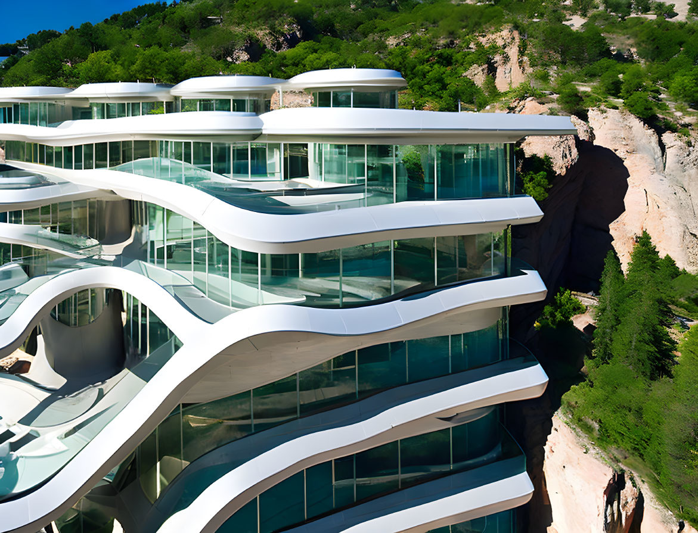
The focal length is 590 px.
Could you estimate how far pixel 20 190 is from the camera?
26688 mm

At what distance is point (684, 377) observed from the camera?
22.9 m

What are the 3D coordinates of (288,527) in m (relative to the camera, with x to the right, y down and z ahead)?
(-1.75, 7.54, 17.02)

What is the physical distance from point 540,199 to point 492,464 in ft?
58.8

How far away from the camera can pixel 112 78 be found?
52.0 metres

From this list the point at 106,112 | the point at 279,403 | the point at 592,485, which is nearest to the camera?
the point at 279,403

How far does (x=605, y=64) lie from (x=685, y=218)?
21.4 m

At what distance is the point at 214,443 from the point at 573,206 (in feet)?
98.7

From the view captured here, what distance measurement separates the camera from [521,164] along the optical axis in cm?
3406

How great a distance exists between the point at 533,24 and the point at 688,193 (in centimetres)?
3292

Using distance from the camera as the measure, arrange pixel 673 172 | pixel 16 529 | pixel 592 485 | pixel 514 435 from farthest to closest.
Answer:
1. pixel 673 172
2. pixel 514 435
3. pixel 592 485
4. pixel 16 529

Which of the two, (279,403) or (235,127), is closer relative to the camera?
(279,403)

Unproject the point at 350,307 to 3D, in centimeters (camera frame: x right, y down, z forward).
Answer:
(3, 117, 1684)

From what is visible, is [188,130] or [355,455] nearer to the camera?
[355,455]

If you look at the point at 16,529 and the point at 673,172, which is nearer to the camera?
the point at 16,529

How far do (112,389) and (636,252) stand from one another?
3049cm

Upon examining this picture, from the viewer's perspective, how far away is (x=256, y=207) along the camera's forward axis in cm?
1591

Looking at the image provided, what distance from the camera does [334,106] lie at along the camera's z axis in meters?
23.4

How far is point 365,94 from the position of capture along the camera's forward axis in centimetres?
2309

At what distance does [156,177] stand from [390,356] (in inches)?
415

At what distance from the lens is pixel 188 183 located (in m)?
19.4

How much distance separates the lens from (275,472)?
15.5m

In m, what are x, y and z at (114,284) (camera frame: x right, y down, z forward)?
(-7.85, 0.62, 19.75)
